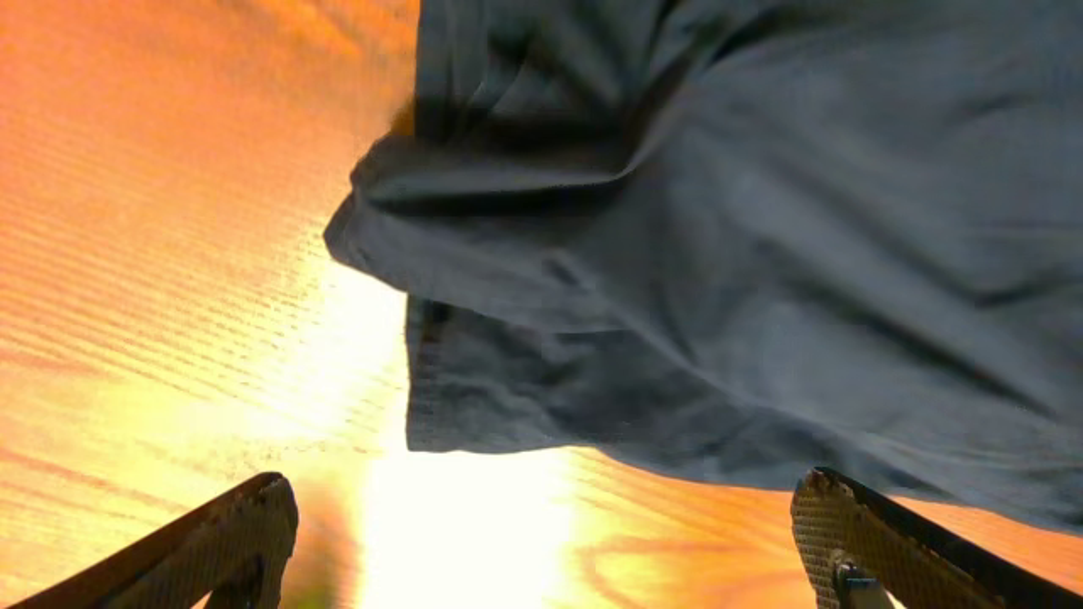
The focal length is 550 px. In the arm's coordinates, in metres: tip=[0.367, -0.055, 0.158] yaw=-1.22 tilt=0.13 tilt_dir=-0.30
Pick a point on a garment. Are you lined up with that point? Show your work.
Garment: at (716, 217)
Going straight down, the gripper lands at: (516, 259)
Gap right in the picture ≈ 0.092 m
Gap up in the picture ≈ 0.016 m
Picture right, in the arm's axes = (cos(yaw), sin(yaw)) = (cos(-1.22), sin(-1.22)) = (0.344, -0.939)
Picture up, in the arm's axes = (-sin(yaw), cos(yaw)) = (0.939, 0.344)
Move = gap right · picture right + gap up · picture up = 0.092 · (0.344, -0.939) + 0.016 · (0.939, 0.344) = (0.047, -0.081) m
New position = tip + move = (0.367, -0.055) + (0.047, -0.081) = (0.414, -0.136) m
Distance to move = √(0.047² + (-0.081)²) = 0.094 m
Lined up (within 0.02 m)? 0.094 ≥ 0.02, so no
